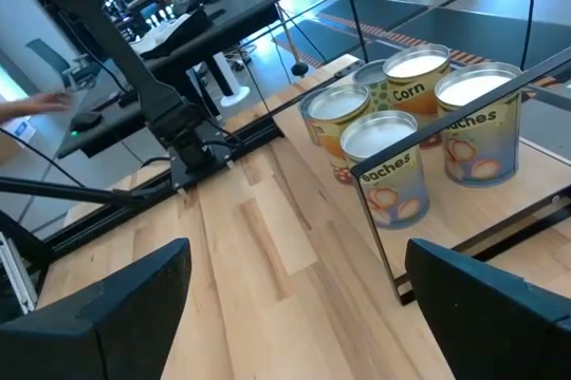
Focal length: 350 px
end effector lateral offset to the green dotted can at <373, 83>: right by 110mm
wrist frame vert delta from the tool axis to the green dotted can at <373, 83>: up by 34mm
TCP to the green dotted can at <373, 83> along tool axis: 324mm
